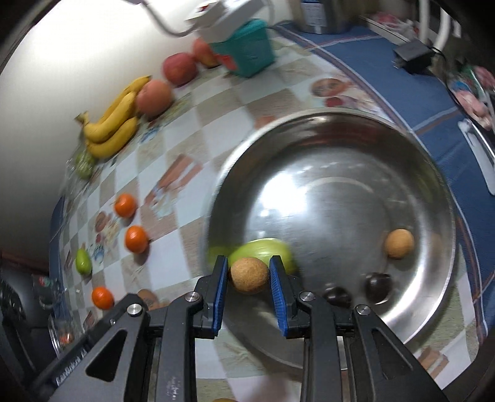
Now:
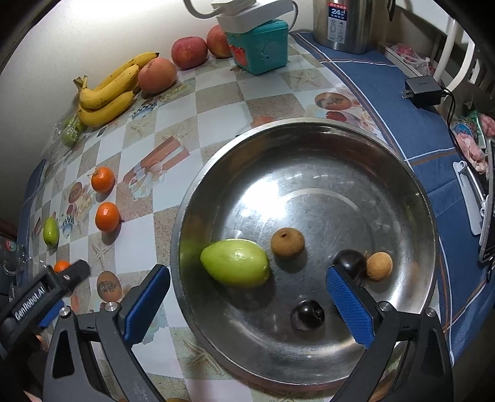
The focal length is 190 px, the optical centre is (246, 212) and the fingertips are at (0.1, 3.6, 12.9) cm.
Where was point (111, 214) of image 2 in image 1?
[139, 236]
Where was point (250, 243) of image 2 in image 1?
[273, 241]
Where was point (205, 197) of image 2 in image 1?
[225, 205]
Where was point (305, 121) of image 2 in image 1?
[305, 114]
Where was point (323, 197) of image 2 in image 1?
[336, 184]
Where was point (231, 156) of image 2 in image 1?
[242, 161]
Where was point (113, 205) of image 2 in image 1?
[140, 228]
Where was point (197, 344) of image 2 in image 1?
[236, 344]
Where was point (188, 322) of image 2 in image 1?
[224, 323]
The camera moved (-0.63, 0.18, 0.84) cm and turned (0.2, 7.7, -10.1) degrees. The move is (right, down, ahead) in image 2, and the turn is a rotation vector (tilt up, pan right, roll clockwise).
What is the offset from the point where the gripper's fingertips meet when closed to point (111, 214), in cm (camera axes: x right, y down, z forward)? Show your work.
Same point in image 1: (139, 236)
Lens distortion: too large to triangulate
Estimated depth ≈ 17.8 cm
Right of the camera ≈ -15.5 cm
Down from the camera ≈ 0.2 cm
From the fingertips = (right, down, depth) - fingertips = (-15.5, 0.2, 17.8) - (0.1, 3.6, 12.9) = (-15.6, -3.4, 4.9) cm
Would the fingertips close on that exact spot? no
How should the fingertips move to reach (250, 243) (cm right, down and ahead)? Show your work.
Same point in image 1: (273, 241)
Lens distortion: small
Without the rotation = (273, 241) rotated by (-0.2, -7.7, 10.1) degrees = (242, 243)
Parallax in x = 242 - 250 = -8 px, too small to triangulate
Estimated depth ≈ 13.8 cm
Right of the camera = (x - centre x) · depth / focal length = (250 - 246) · 13.8 / 190 = 0.3 cm
Down from the camera = (y - centre y) · depth / focal length = (243 - 212) · 13.8 / 190 = 2.3 cm
From the fingertips = (right, down, depth) - fingertips = (0.3, 2.3, 13.8) - (0.1, 3.6, 12.9) = (0.2, -1.3, 0.9) cm
Would the fingertips close on that exact spot? maybe
